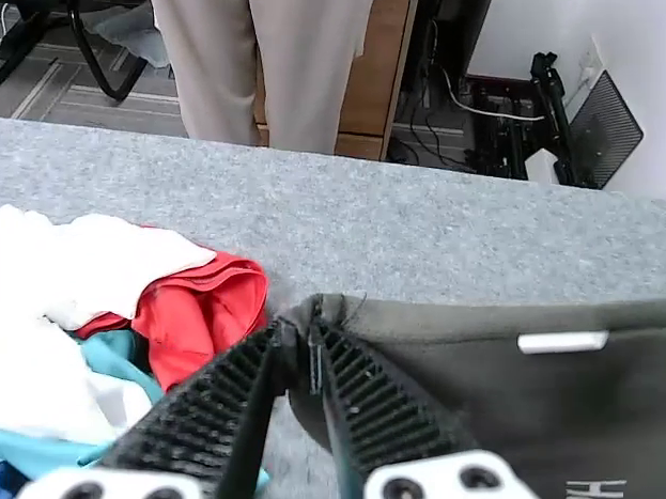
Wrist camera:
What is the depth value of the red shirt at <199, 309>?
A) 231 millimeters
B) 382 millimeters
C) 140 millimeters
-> B) 382 millimeters
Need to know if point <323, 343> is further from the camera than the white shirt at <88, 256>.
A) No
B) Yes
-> A) No
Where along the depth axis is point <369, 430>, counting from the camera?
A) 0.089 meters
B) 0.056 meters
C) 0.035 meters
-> A) 0.089 meters
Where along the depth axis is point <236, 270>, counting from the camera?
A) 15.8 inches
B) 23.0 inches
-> A) 15.8 inches
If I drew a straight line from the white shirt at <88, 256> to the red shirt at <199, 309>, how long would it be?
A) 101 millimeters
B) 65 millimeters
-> A) 101 millimeters
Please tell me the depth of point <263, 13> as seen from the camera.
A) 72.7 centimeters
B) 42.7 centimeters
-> A) 72.7 centimeters
